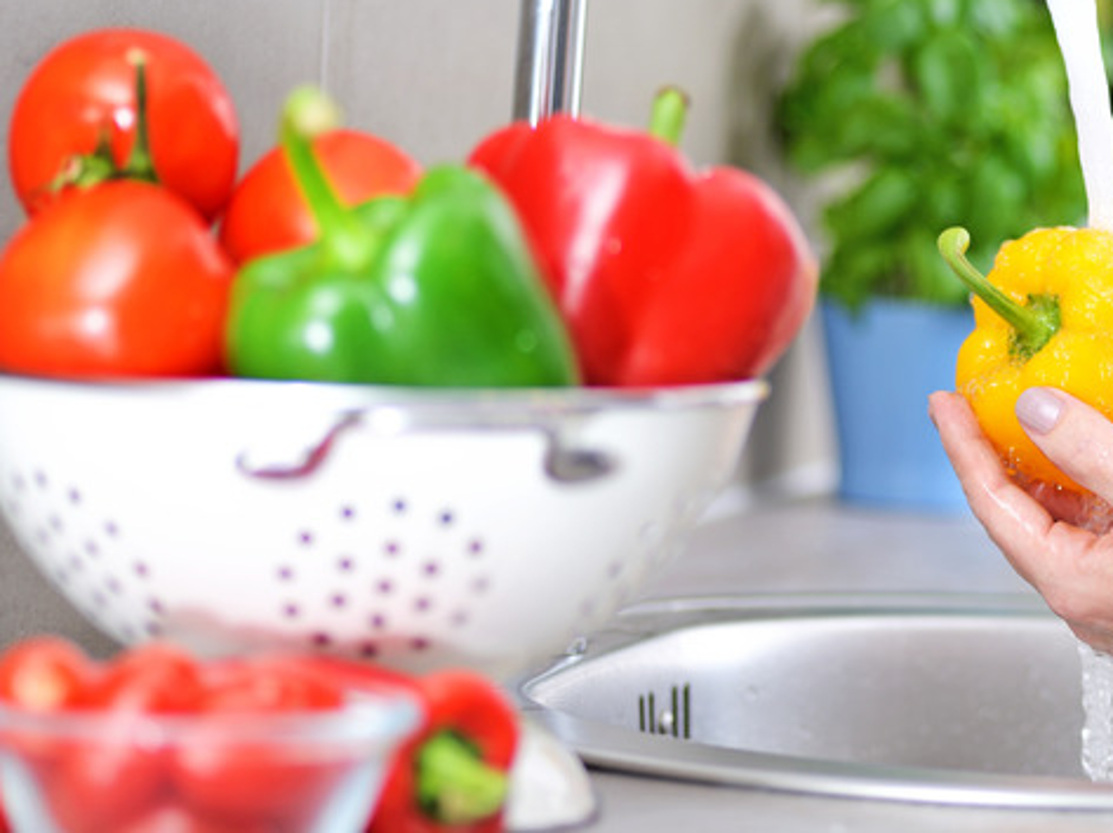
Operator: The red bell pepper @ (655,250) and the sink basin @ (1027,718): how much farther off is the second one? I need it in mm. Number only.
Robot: 501
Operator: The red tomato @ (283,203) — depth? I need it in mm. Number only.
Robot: 906
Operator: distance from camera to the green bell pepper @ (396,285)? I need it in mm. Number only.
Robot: 811
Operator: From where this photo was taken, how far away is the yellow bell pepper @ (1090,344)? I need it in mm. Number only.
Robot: 1124
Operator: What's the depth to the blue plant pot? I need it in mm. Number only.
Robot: 1709
